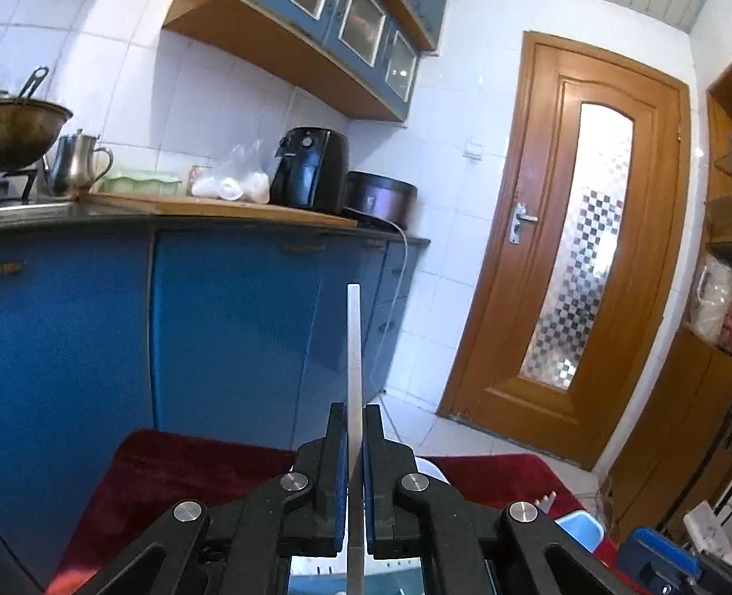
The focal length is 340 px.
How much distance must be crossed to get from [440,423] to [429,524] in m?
1.60

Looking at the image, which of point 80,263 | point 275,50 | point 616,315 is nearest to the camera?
point 80,263

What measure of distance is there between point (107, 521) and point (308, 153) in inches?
40.69

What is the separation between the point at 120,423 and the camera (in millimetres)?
426

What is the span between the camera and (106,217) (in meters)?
0.33

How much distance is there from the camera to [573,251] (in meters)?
1.27

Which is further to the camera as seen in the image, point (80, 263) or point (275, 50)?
point (275, 50)

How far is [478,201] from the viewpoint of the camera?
1.42m

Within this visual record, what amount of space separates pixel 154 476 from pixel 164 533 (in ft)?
0.99

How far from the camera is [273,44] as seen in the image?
0.81 metres

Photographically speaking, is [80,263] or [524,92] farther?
[524,92]

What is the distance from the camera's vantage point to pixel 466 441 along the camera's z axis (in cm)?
141.8

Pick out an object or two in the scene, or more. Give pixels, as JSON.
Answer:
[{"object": "white chopstick", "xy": [355, 344]}]

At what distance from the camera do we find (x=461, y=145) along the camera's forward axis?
1.41 metres

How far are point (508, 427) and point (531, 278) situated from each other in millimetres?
702

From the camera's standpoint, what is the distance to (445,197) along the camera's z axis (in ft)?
4.85

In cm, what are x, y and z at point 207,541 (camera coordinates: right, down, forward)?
(-3.5, 5.2, 5.5)

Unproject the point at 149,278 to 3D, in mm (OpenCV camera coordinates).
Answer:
(-318, -33, 438)
